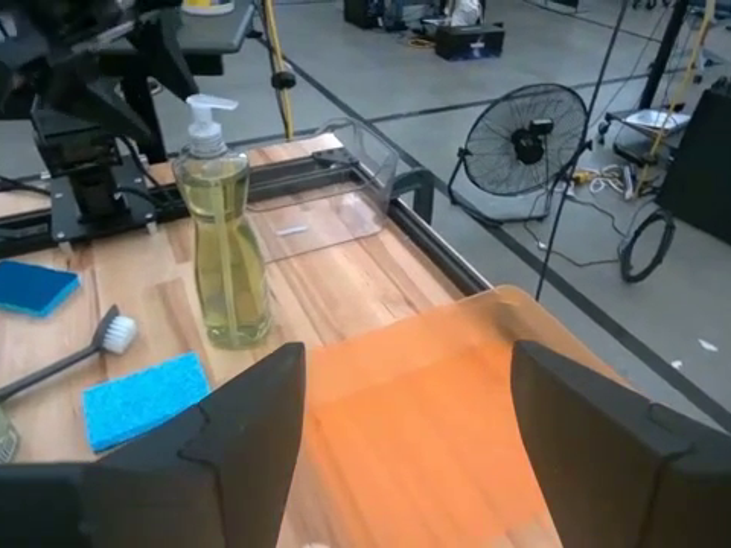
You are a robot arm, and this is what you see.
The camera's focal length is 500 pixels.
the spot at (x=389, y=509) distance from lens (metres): 0.38
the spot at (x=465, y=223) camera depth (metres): 2.22
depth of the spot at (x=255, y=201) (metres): 0.73
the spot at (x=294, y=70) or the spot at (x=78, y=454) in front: spot at (x=78, y=454)
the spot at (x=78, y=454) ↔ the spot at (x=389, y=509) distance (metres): 0.26
